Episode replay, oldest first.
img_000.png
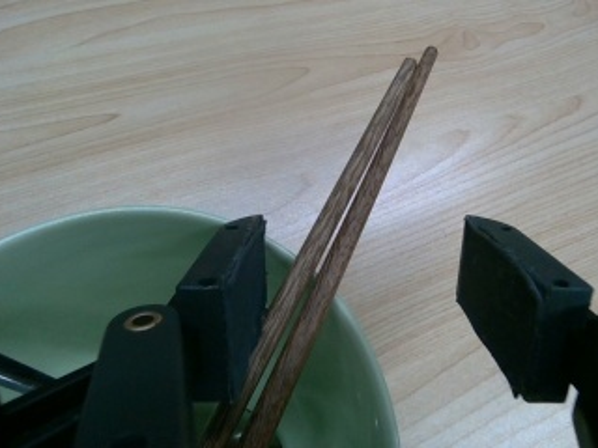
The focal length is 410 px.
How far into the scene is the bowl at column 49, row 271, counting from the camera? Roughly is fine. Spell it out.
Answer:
Eleven centimetres.
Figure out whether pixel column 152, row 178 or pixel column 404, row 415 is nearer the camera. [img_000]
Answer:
Pixel column 404, row 415.
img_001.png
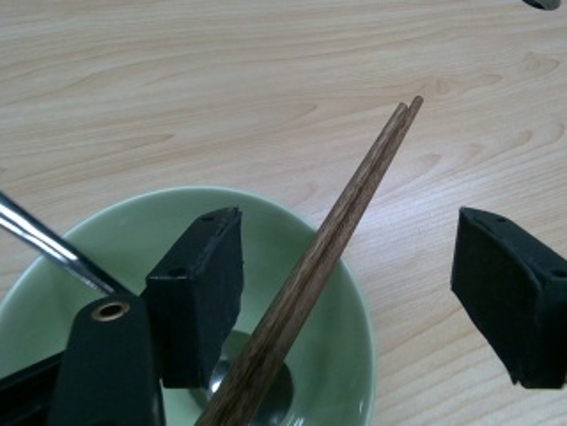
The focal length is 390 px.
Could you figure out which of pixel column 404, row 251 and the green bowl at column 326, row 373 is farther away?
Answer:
Pixel column 404, row 251.
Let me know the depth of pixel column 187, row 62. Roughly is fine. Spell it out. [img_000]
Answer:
Twenty-one centimetres.
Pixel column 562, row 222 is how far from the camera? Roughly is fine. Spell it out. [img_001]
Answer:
Twenty-four centimetres.
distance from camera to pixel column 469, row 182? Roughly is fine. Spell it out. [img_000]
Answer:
Twenty centimetres.
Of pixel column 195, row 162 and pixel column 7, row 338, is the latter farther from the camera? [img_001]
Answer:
No.
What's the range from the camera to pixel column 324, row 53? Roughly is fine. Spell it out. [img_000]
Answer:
Twenty-two centimetres.
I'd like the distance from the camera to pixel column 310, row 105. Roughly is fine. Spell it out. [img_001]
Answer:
Twenty-seven centimetres.
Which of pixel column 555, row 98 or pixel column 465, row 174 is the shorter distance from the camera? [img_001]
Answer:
Pixel column 465, row 174.
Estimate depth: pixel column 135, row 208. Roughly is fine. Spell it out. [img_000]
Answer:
Ten centimetres.
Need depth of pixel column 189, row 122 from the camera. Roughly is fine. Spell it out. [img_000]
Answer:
Twenty centimetres.
